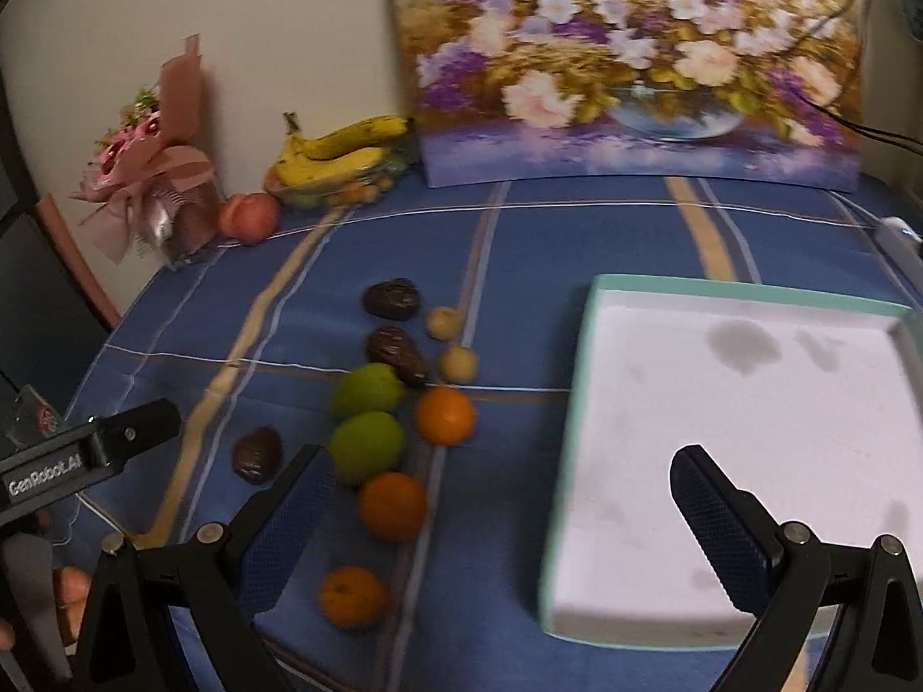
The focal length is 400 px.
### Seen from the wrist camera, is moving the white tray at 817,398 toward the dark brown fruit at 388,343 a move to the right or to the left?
Left

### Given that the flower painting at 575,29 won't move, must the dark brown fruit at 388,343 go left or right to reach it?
Right

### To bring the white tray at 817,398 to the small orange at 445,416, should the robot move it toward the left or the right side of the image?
Left

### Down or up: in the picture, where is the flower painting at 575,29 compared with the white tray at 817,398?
Up

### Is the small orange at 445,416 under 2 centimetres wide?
No

